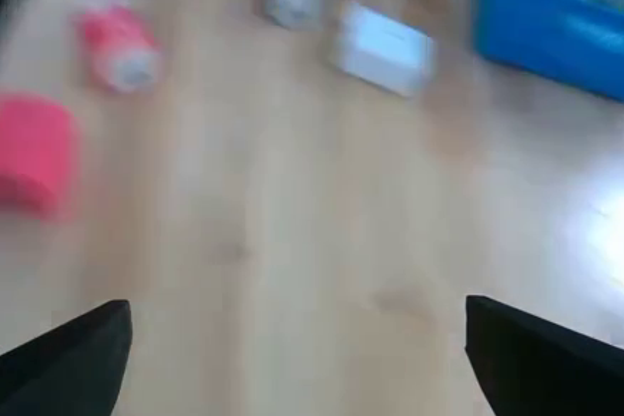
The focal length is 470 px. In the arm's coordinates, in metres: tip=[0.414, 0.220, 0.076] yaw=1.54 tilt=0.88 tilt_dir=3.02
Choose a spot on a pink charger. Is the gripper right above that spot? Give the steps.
Pink charger: at (19, 164)
Spot straight below the gripper: (266, 398)
Gap right in the image ~ -0.100 m
Gap up in the image ~ 0.076 m
Image right, in the arm's axes = (cos(yaw), sin(yaw)) = (cos(1.54), sin(1.54)) = (0.031, 1.000)
Image up, in the arm's axes = (-sin(yaw), cos(yaw)) = (-1.000, 0.031)
Move = gap right * image right + gap up * image up = -0.100 * (0.031, 1.000) + 0.076 * (-1.000, 0.031) = (-0.079, -0.098) m
Target = tip + move = (0.414, 0.220) + (-0.079, -0.098) = (0.335, 0.122) m
Distance to move = sqrt((-0.079)**2 + (-0.098)**2) = 0.126 m
Lined up (within 0.02 m)? 0.126 >= 0.02, so no
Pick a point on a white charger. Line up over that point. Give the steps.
White charger: at (383, 49)
Spot straight below the gripper: (266, 398)
Gap right in the image ~ 0.064 m
Gap up in the image ~ 0.187 m
Image right, in the arm's axes = (cos(yaw), sin(yaw)) = (cos(1.54), sin(1.54)) = (0.031, 1.000)
Image up, in the arm's axes = (-sin(yaw), cos(yaw)) = (-1.000, 0.031)
Move = gap right * image right + gap up * image up = 0.064 * (0.031, 1.000) + 0.187 * (-1.000, 0.031) = (-0.185, 0.070) m
Target = tip + move = (0.414, 0.220) + (-0.185, 0.070) = (0.229, 0.290) m
Distance to move = sqrt((-0.185)**2 + 0.070**2) = 0.198 m
Lined up already (within 0.02 m)? 0.198 >= 0.02, so no
